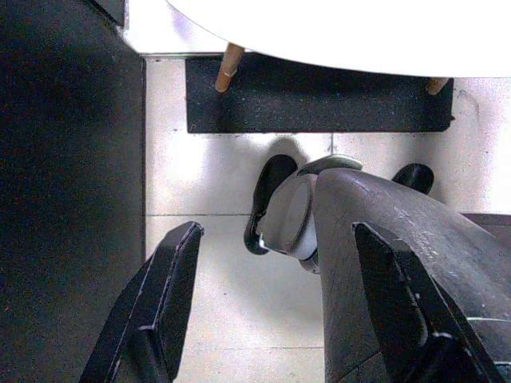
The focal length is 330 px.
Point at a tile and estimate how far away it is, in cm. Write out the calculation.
Pixel: (200, 173)
Opposite edges: (146, 137), (330, 137)
Size in pixels = 330 − 146 = 184 px
True size ≈ 34.4 cm
Depth = focal length × true size ÷ size in pixels = 330 × 34.4 ÷ 184 = 61.7 cm
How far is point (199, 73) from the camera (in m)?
0.59
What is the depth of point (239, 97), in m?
0.59
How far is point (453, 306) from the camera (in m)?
0.07
